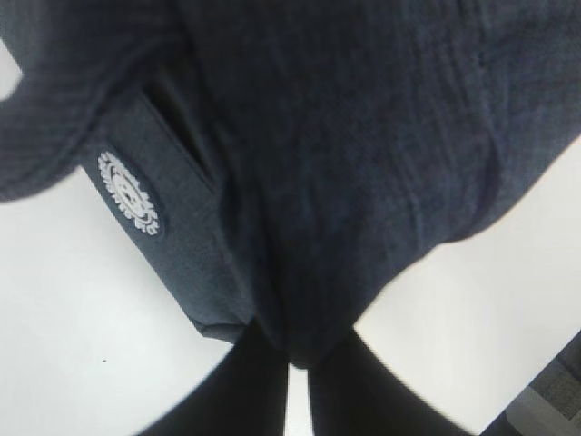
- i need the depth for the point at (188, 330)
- 24.7 cm
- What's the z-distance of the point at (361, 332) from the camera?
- 26.8 cm
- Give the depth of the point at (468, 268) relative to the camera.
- 28.4 cm
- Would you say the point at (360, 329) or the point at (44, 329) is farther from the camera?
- the point at (360, 329)
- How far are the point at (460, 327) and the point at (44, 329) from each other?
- 23.9 cm
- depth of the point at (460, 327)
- 28.2 cm
